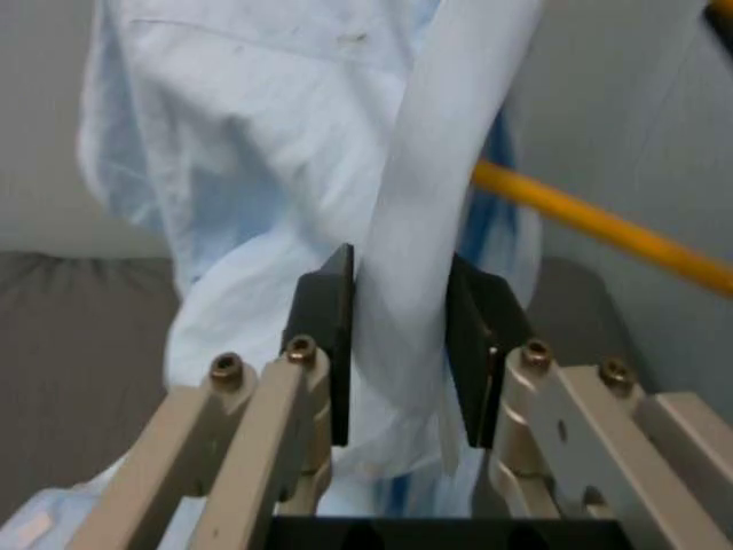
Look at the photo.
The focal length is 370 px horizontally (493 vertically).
| the spot at column 95, row 368 camera distance | 507 millimetres |
| closer to camera (the spot at column 92, row 426 vs the spot at column 619, row 307) | the spot at column 92, row 426 |
| depth margin the spot at column 140, row 246 over the spot at column 131, row 434 | 188 millimetres |
| depth of the spot at column 578, row 68 | 506 millimetres |
| measured depth of the spot at column 706, row 69 | 452 millimetres |
| the spot at column 578, row 68–the spot at column 95, row 368 distance | 734 millimetres |
| range the spot at column 619, row 307 to the spot at column 131, row 434 | 753 millimetres |
